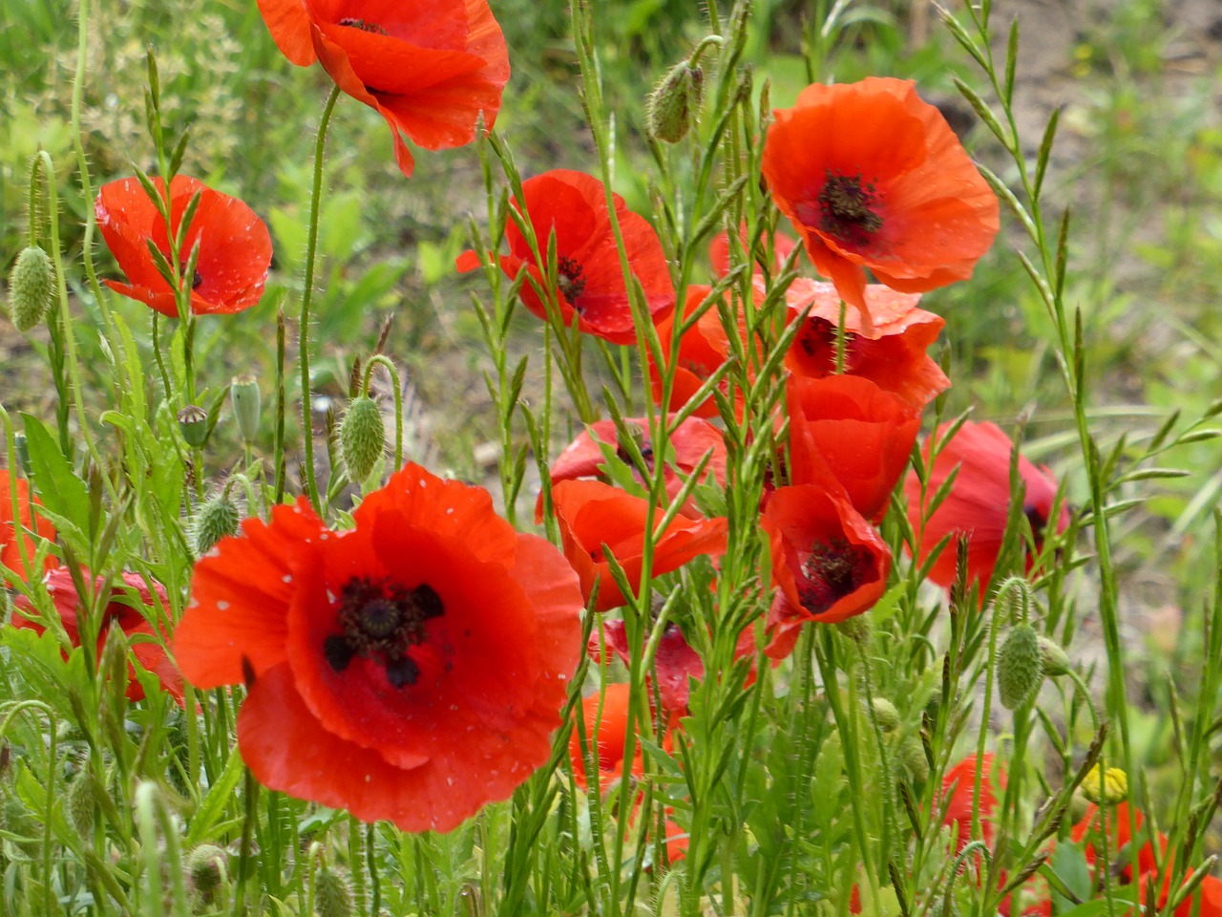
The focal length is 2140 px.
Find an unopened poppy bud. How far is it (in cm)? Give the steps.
Pixel: (362, 437)
Edge pixels: (358, 483), (366, 395)
Size in pixels = sqrt((366 - 358)^2 + (483 - 395)^2) = 88 px
Actual size ≈ 1.9 cm
Depth = focal length * actual size / size in pixels = 2140 * 1.9 / 88 = 46.2 cm
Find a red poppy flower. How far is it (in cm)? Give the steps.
Pixel: (388, 651)
Edge pixels: (179, 627), (575, 667)
Size in pixels = sqrt((575 - 179)^2 + (667 - 627)^2) = 398 px
Actual size ≈ 7.8 cm
Depth = focal length * actual size / size in pixels = 2140 * 7.8 / 398 = 41.9 cm
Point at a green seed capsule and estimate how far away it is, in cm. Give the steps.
Pixel: (1020, 667)
Edge pixels: (1012, 710), (1025, 624)
Size in pixels = sqrt((1025 - 1012)^2 + (710 - 624)^2) = 87 px
Actual size ≈ 1.9 cm
Depth = focal length * actual size / size in pixels = 2140 * 1.9 / 87 = 46.7 cm
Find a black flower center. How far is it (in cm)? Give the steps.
Pixel: (382, 627)
Edge pixels: (323, 654), (440, 598)
Size in pixels = sqrt((440 - 323)^2 + (654 - 598)^2) = 130 px
Actual size ≈ 2.7 cm
Depth = focal length * actual size / size in pixels = 2140 * 2.7 / 130 = 44.4 cm
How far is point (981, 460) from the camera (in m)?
0.581
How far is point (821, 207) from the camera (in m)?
0.512
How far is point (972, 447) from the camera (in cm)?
58.5
